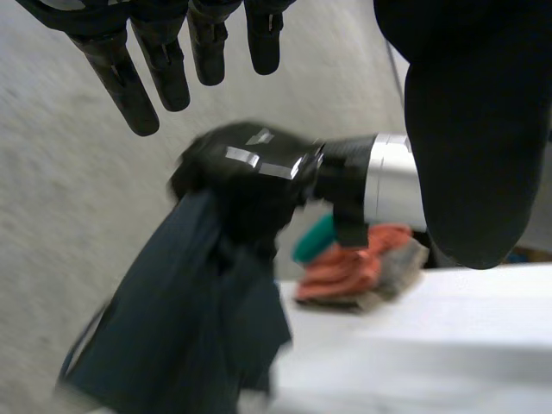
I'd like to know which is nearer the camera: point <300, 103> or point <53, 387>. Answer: point <53, 387>
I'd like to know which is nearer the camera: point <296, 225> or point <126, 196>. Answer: point <126, 196>
